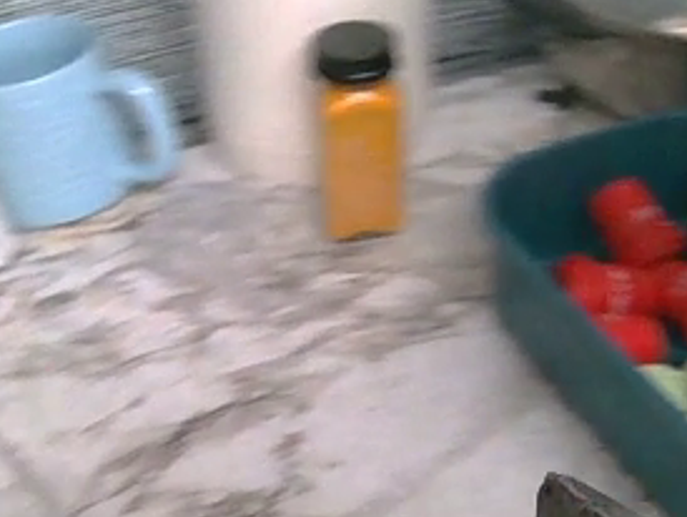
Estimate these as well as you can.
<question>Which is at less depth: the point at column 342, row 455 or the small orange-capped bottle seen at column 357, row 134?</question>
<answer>point at column 342, row 455</answer>
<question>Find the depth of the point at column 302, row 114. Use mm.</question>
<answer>539</answer>
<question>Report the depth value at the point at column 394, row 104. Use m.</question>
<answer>0.493</answer>
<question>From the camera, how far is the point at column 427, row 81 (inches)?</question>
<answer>23.4</answer>
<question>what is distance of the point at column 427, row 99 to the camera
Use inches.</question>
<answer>23.7</answer>
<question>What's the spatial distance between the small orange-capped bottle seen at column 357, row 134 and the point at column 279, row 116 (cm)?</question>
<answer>6.3</answer>
